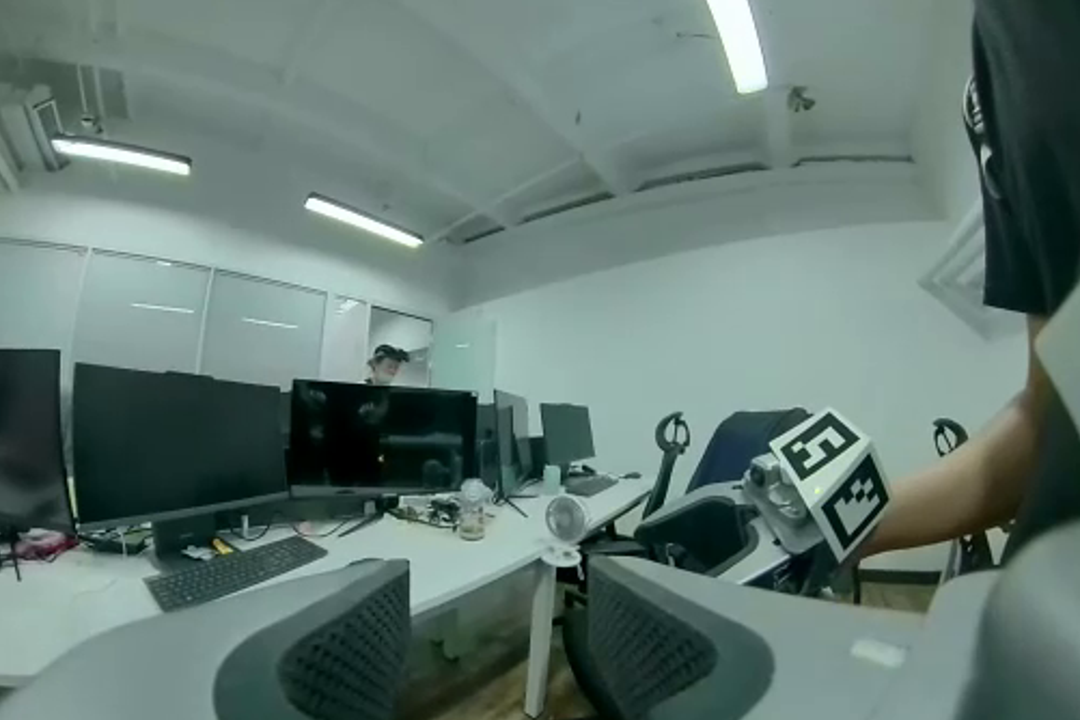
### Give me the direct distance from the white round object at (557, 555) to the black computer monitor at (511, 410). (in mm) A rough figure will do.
625 mm

